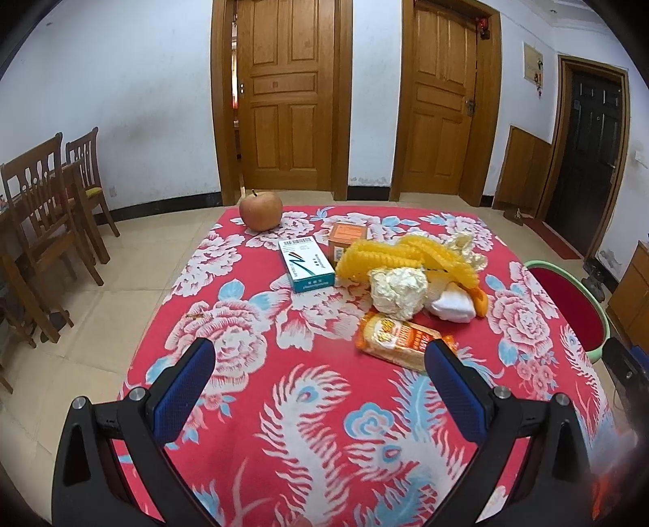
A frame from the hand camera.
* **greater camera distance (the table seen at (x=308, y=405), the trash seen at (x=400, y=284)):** the trash
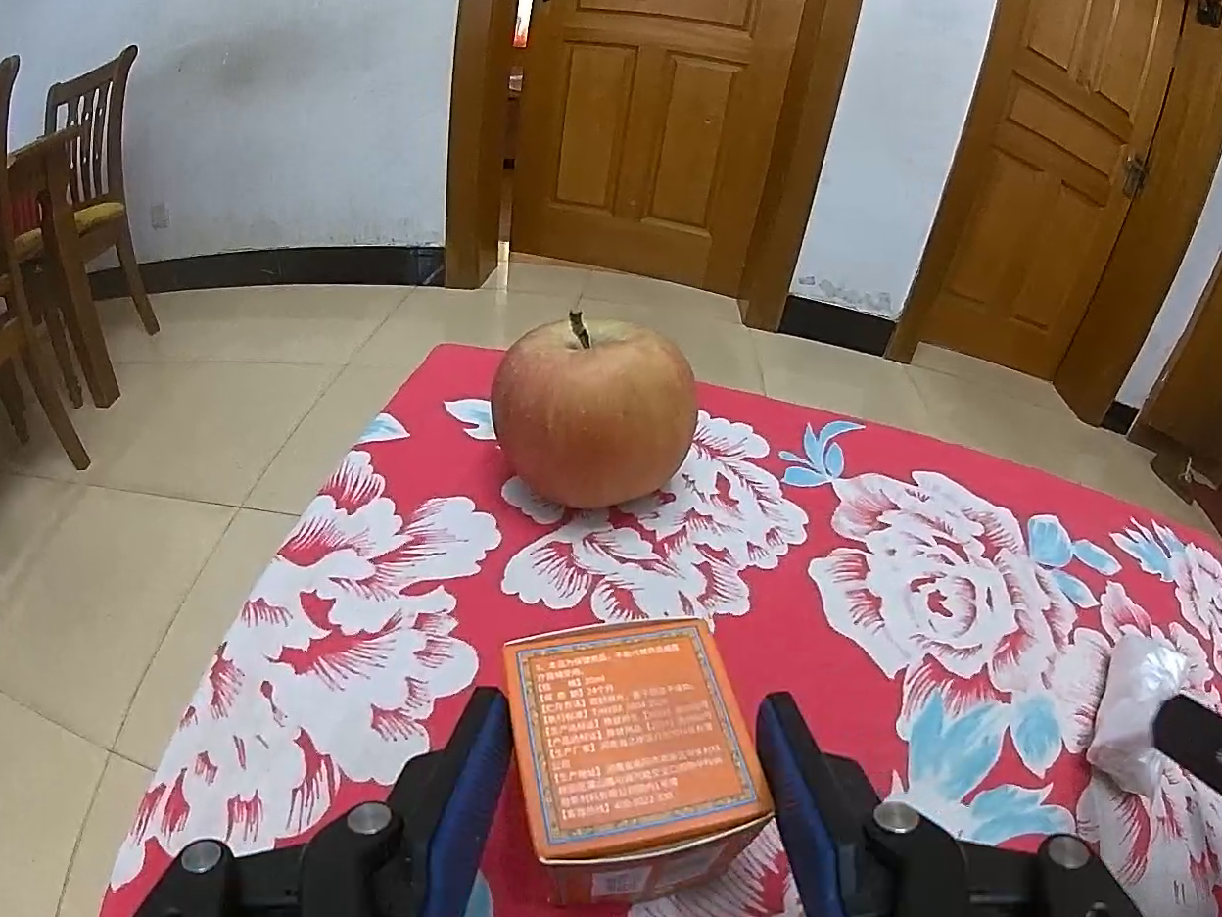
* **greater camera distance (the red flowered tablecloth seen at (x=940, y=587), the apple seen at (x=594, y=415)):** the red flowered tablecloth
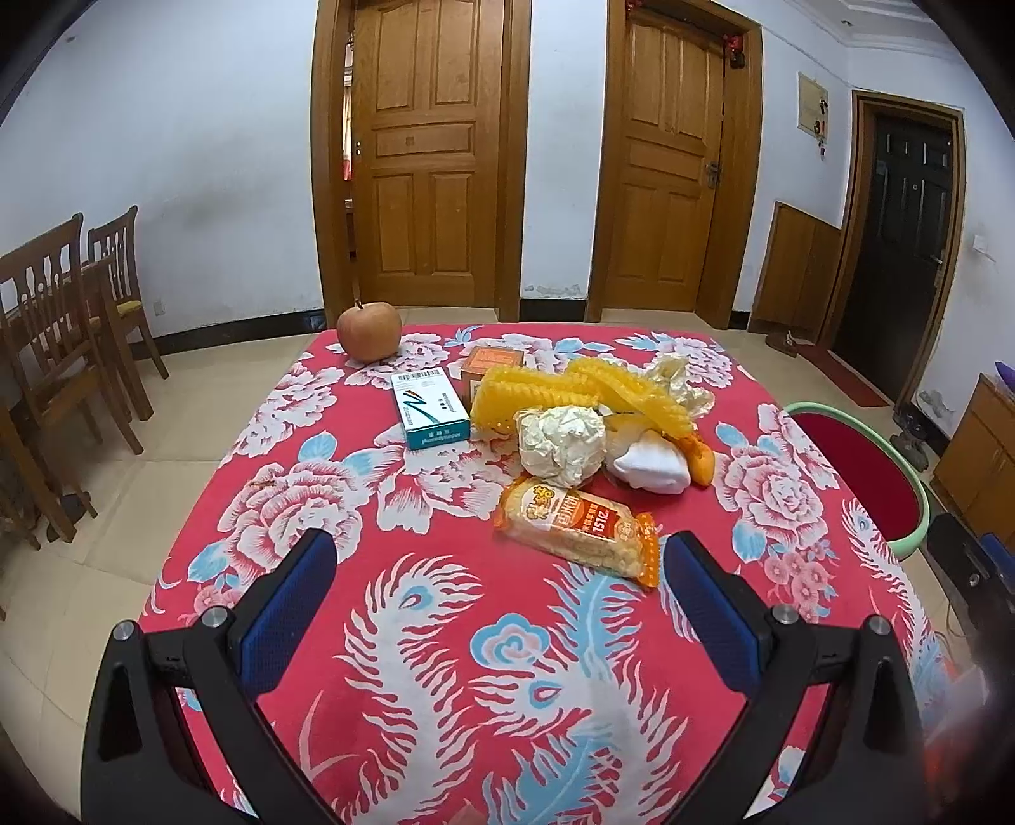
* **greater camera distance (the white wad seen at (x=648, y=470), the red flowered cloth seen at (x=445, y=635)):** the white wad
